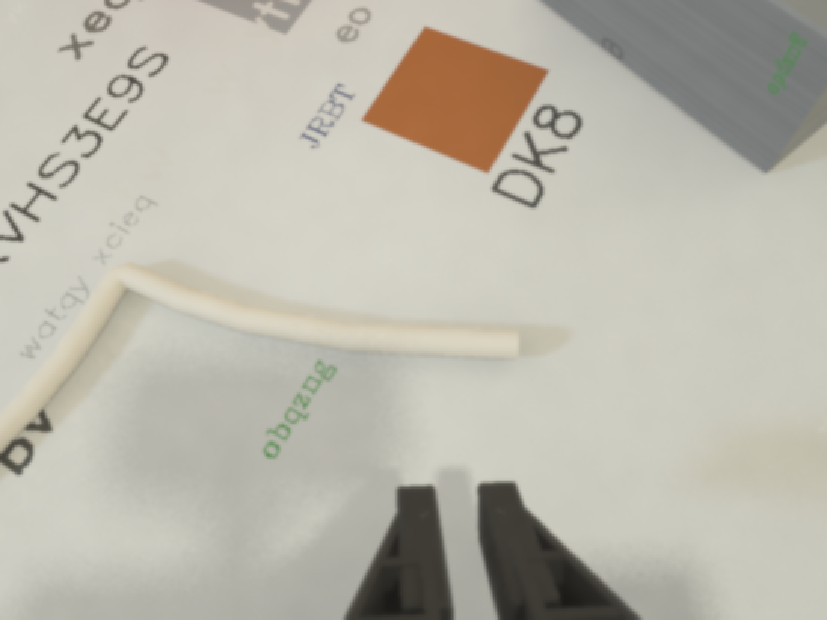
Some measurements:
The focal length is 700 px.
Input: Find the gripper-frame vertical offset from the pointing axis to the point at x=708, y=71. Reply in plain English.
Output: A correction of 7.6 cm up.
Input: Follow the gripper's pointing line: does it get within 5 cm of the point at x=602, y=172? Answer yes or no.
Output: no
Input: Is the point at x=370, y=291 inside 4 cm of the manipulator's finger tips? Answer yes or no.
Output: no
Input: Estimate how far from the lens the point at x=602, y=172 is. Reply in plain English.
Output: 17.2 cm.
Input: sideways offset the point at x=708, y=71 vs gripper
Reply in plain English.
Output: That's 6.2 cm to the right.
